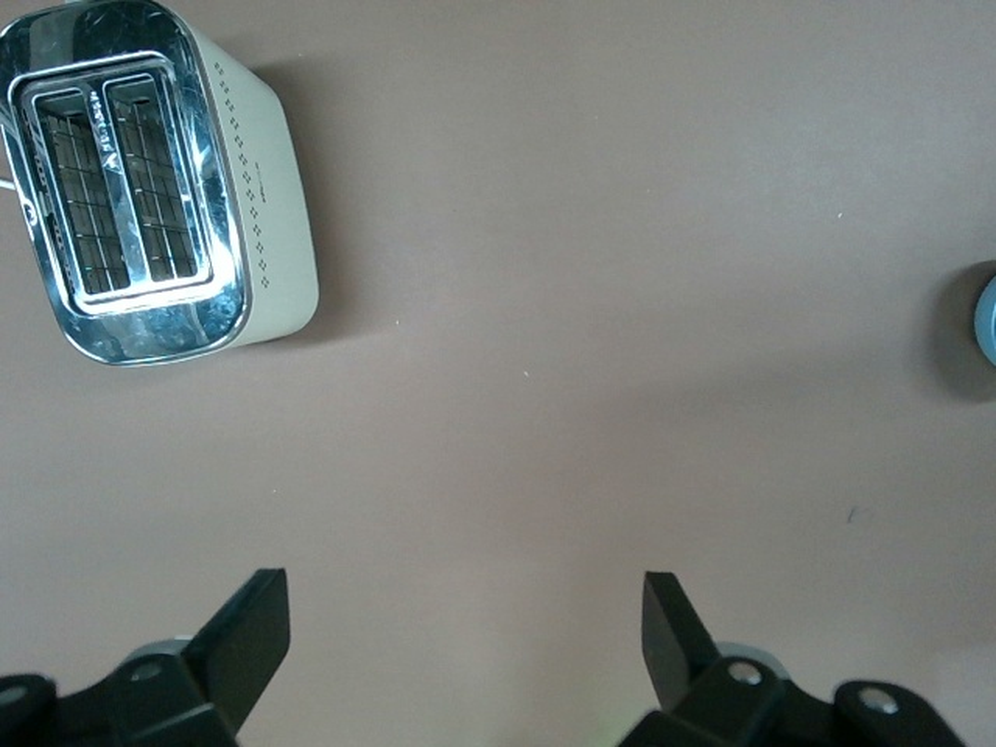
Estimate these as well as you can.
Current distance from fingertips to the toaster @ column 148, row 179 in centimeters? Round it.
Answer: 43 cm.
